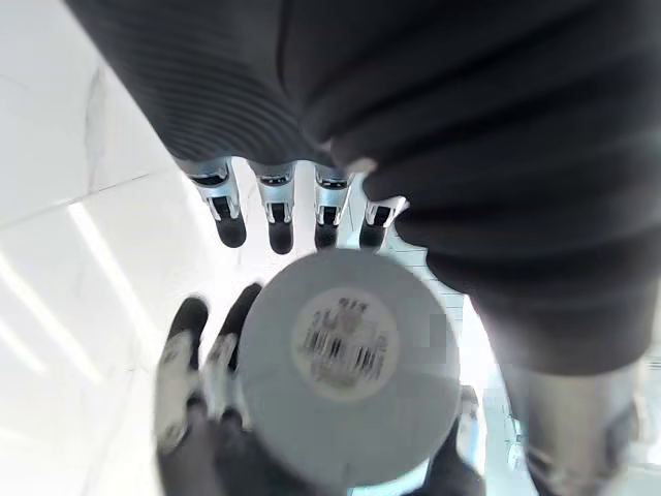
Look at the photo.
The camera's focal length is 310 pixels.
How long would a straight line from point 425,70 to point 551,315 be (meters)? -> 0.053 meters
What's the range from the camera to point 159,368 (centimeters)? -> 15.1 centimeters
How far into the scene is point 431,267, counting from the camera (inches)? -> 3.1 inches
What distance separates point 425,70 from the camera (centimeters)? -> 4.4 centimeters
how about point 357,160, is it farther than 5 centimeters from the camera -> Yes
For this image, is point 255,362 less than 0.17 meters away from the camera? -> Yes
